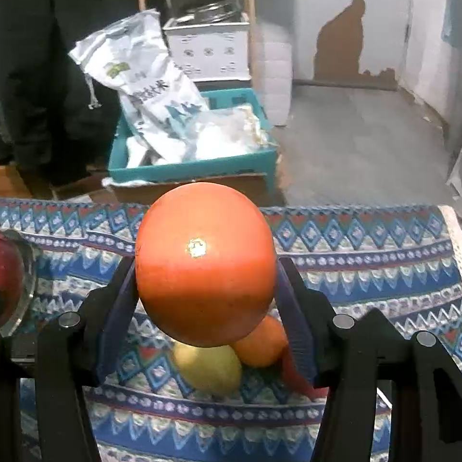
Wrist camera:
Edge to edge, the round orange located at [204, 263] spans 2.0 inches.
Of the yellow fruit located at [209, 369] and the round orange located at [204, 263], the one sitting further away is the yellow fruit.
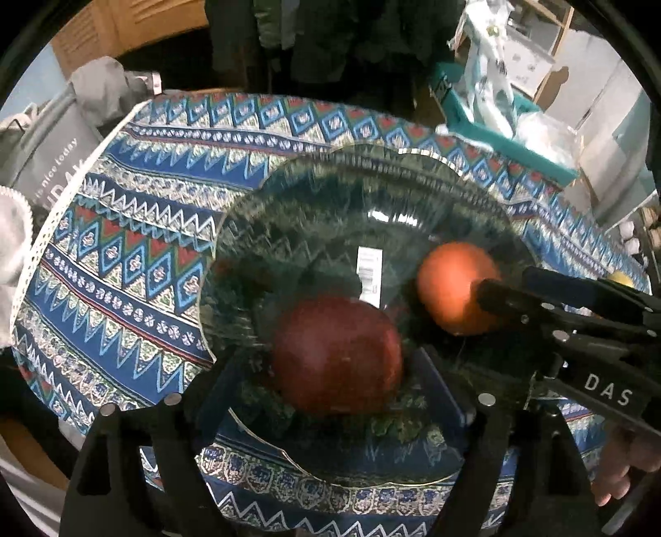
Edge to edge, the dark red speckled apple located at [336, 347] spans 2.5 inches.
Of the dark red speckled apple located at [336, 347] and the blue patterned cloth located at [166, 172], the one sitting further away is the blue patterned cloth.
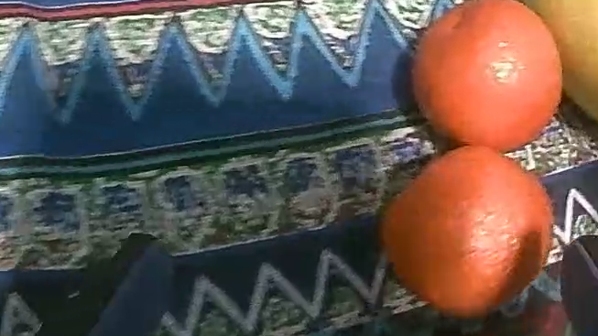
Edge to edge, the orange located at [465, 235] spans 1.7 inches.
